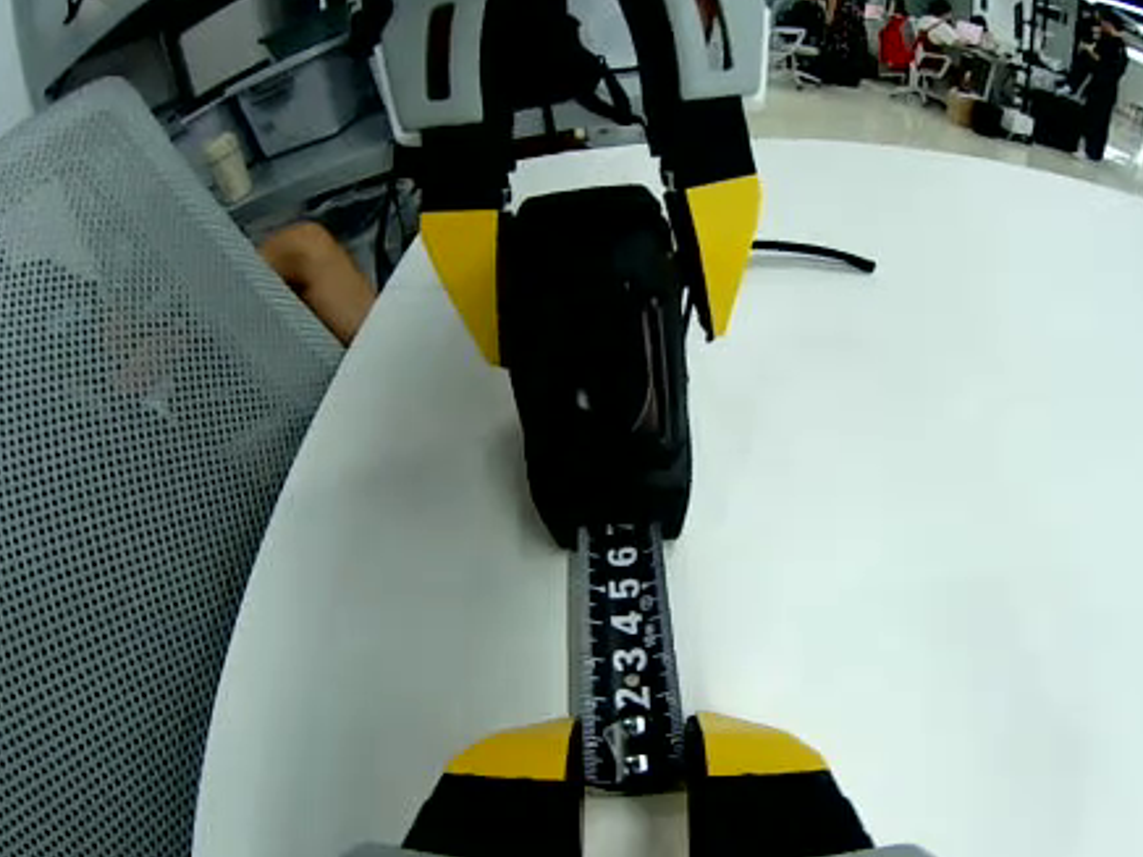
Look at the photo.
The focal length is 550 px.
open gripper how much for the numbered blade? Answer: Around 23 millimeters
